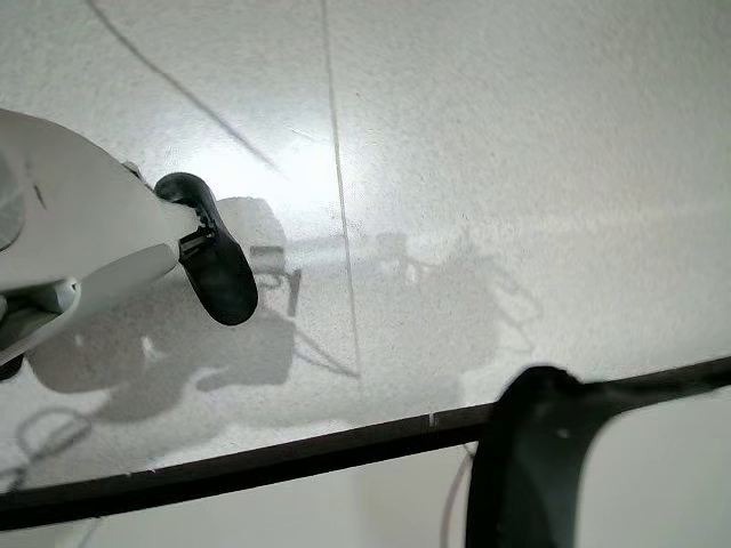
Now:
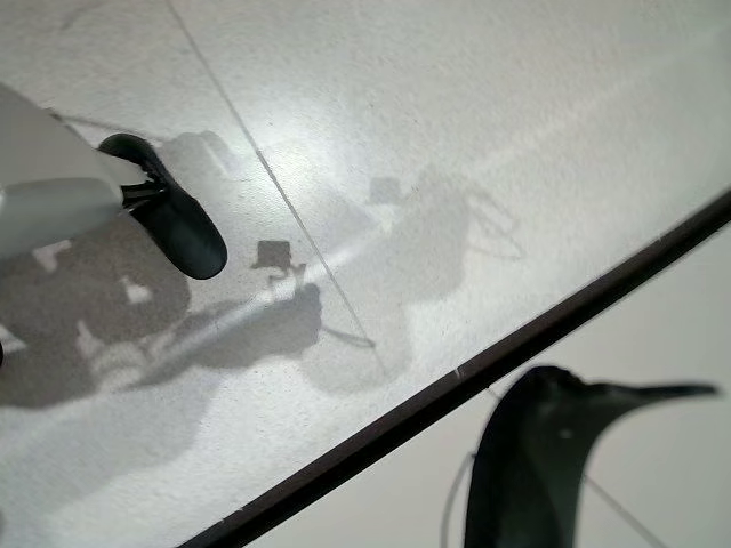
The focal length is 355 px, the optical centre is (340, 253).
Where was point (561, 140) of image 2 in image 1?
[619, 235]
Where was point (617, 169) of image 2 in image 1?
[660, 285]
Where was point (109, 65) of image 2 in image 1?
out of view
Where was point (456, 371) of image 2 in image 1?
[430, 416]
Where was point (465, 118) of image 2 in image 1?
[537, 174]
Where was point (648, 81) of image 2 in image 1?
[717, 215]
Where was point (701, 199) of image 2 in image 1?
[728, 347]
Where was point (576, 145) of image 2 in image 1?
[631, 245]
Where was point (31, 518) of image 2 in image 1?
out of view
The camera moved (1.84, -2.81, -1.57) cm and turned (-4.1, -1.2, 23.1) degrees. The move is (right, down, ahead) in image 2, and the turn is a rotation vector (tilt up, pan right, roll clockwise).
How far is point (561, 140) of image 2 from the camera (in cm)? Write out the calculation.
Same point in image 1: (619, 235)
Lens distortion: too large to triangulate
Depth by eye ≈ 28.7 cm
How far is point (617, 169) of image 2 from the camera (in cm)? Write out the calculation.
Same point in image 1: (660, 285)
Lens distortion: too large to triangulate
Depth by eye ≈ 29.1 cm
